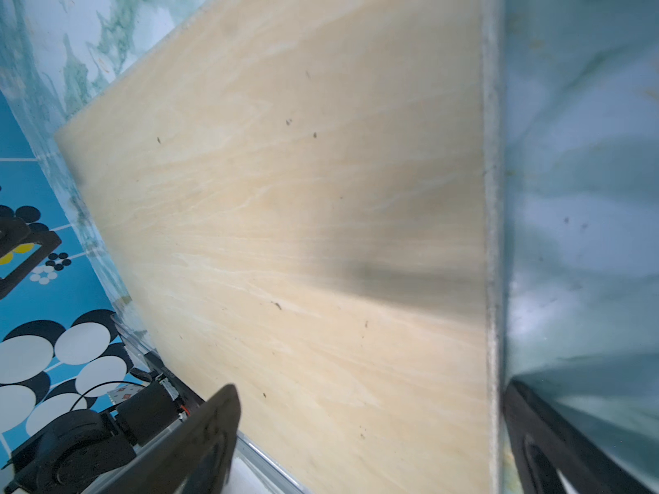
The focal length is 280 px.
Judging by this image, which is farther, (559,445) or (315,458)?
(315,458)

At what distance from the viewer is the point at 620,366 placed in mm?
62

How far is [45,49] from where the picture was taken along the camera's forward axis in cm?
25.3

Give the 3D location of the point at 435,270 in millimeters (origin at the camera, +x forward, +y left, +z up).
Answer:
(88, -36, -7)

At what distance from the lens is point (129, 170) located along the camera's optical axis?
227mm

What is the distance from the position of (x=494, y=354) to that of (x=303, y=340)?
97mm

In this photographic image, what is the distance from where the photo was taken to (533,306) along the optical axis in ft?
0.23

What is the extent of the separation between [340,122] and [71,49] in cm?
24.3

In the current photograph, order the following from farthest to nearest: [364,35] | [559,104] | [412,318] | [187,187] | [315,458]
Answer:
[315,458], [187,187], [412,318], [364,35], [559,104]

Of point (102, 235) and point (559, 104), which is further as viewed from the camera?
point (102, 235)

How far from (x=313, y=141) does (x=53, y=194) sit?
0.57 meters

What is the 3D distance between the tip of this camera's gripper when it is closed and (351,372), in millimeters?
41

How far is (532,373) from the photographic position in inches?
3.07

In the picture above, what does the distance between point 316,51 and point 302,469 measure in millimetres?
253

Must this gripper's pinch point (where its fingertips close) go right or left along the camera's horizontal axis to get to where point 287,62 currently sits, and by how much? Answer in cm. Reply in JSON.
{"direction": "left", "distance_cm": 2.8}

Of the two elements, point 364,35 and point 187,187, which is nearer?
point 364,35

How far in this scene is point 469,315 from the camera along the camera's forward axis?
0.279 feet

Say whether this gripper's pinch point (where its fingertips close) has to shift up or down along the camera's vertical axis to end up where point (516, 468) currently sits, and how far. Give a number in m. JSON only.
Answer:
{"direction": "down", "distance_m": 0.023}

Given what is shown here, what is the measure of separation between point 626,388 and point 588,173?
0.06m

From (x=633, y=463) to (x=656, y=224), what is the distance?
6.6 centimetres

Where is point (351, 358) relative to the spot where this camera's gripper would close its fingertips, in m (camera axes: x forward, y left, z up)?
(0.037, 0.003, 0.000)

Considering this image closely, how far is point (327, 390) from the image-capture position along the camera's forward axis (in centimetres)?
15.5

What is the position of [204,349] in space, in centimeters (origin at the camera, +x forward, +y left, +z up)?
(26.4, 10.7, -8.4)

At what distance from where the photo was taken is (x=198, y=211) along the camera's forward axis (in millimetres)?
177

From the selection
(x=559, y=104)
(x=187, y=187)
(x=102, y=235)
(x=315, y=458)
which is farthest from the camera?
(x=102, y=235)

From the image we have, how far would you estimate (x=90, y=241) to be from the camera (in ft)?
1.48

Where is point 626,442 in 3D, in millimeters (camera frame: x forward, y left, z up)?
(67, -83, -51)
